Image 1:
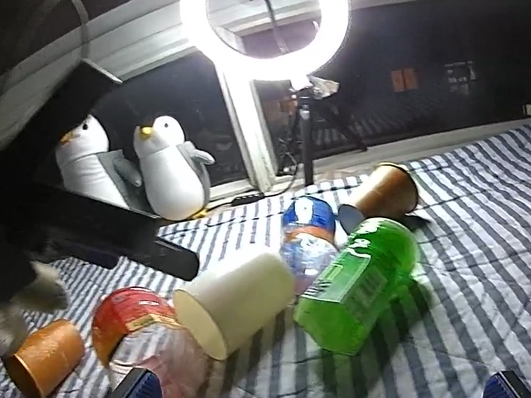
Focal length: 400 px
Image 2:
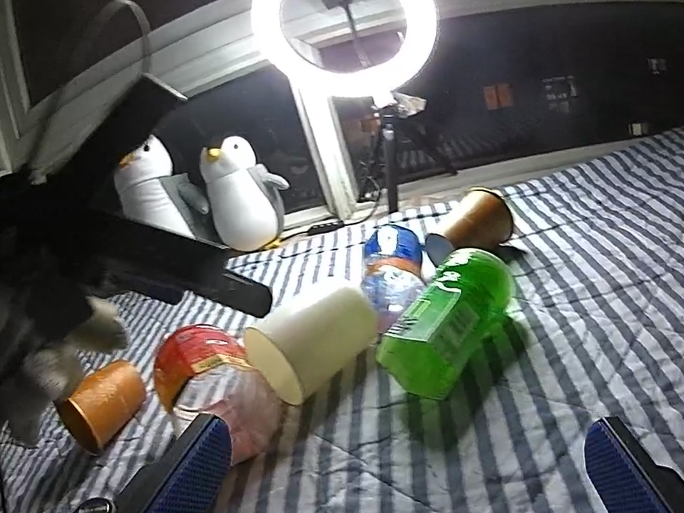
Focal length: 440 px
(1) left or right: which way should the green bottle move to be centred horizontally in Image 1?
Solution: left
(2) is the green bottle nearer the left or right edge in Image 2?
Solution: right
